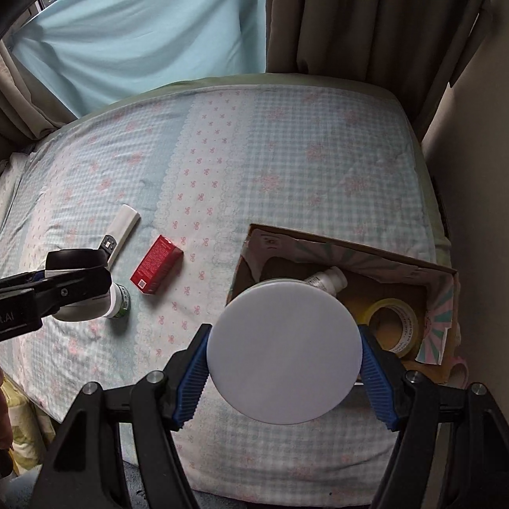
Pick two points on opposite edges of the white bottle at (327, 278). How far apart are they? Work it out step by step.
Actual span ≈ 5.1 cm
Edges: (316, 272), (345, 287)
Span in pixels = sqrt((345 - 316)^2 + (287 - 272)^2) = 33 px
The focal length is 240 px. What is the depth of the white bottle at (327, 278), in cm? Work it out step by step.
Depth = focal length * actual span / span in pixels = 240 * 5.1 / 33 = 37.1 cm
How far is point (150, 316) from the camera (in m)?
0.40
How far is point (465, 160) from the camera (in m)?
0.47
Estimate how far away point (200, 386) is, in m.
0.09
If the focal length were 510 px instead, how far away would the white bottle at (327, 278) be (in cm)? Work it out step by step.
Depth = focal length * actual span / span in pixels = 510 * 5.1 / 33 = 78.8 cm
